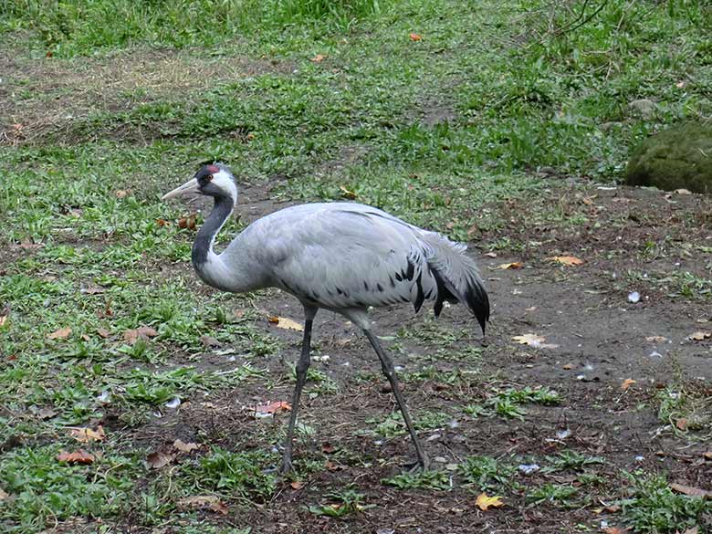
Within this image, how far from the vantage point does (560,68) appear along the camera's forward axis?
23.5m

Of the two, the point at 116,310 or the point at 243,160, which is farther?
the point at 243,160

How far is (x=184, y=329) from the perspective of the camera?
507 inches

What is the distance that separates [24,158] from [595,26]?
8209 mm

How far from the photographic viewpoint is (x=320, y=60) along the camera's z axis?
25.5 m

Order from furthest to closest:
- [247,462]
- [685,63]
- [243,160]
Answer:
[685,63] → [243,160] → [247,462]

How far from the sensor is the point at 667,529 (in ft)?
28.3

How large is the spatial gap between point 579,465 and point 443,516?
0.92 meters

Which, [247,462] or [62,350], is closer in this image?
[247,462]

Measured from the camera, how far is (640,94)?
71.9 ft

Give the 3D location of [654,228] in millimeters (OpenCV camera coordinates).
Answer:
(2185, -281, 15773)

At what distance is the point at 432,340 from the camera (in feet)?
42.0

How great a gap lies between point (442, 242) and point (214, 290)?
3911 millimetres

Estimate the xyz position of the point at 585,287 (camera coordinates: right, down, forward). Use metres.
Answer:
(1.50, 0.13, 14.07)

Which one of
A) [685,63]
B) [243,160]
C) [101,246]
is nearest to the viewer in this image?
[101,246]

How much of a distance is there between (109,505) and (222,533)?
0.63 meters

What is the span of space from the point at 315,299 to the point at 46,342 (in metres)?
2.76

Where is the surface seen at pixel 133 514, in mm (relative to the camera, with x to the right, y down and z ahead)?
(-935, 1041, 9055)

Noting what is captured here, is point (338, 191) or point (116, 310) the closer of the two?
point (116, 310)

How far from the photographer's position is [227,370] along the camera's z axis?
12.1 metres

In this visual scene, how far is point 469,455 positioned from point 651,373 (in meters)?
1.71

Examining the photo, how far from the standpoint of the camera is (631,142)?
63.7ft

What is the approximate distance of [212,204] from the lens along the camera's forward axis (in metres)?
17.6
